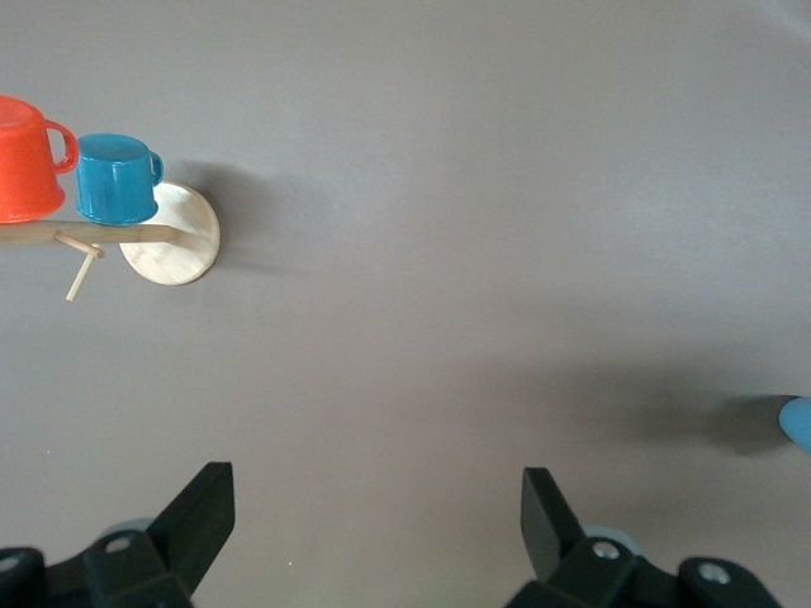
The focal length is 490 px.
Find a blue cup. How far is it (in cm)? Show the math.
Location: (119, 171)
Endpoints: (115, 224), (122, 134)
Span in the image = √((122 − 115)² + (224 − 134)²) = 90 px
Real span ≈ 9.1 cm
Depth = focal length × real span ÷ span in the image = 490 × 9.1 ÷ 90 = 49.5 cm
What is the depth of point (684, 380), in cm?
62.8
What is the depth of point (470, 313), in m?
0.628
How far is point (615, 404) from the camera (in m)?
0.637
